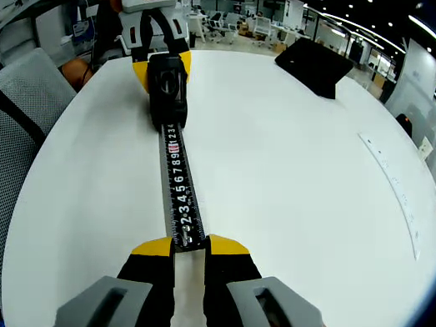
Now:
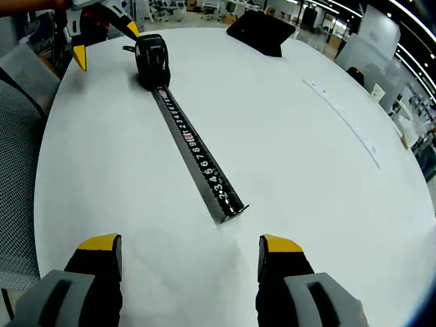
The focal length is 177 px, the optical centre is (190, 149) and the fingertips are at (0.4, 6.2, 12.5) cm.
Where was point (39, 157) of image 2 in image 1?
[24, 182]
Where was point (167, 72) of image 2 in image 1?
[184, 107]
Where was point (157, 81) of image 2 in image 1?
[169, 117]
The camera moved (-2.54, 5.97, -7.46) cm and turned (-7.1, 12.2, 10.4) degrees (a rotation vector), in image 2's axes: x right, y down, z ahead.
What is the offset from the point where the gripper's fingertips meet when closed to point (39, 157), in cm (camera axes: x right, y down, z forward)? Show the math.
Match in image 1: (24, 182)
Lens distortion: too large to triangulate
Estimated depth ≈ 18.7 cm
Right of the camera ≈ -21.8 cm
Down from the camera ≈ 1.1 cm
Offset = (right, down, depth) - fingertips = (-21.8, 1.1, 18.7) - (0.4, 6.2, 12.5) = (-22.2, -5.1, 6.2) cm
If I closed now, would that point be between the fingertips? no
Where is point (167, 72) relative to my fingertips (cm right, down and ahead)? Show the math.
Match in image 1: (184, 107)
Lens distortion: small
With the camera's turn undone = (184, 107) rotated by (7.1, -12.2, -10.4) degrees = (134, 87)
Shift in x = 134 - 167 = -33 px
Pixels from centre = 134 - 190 = -56 px
Depth = (focal length * move right - pixels from centre * move ahead) / shift = (177 * (-2.54) - (-56) * (-7.46)) / (-33) = (-449.58 - 417.76) / (-33) = -867.34 / (-33) = 26.3 cm
Right of the camera ≈ -3.6 cm
Down from the camera ≈ -12.2 cm
Offset = (right, down, depth) - fingertips = (-3.6, -12.2, 26.3) - (0.4, 6.2, 12.5) = (-4.0, -18.4, 13.8) cm
If I closed now, would that point be between the fingertips? no
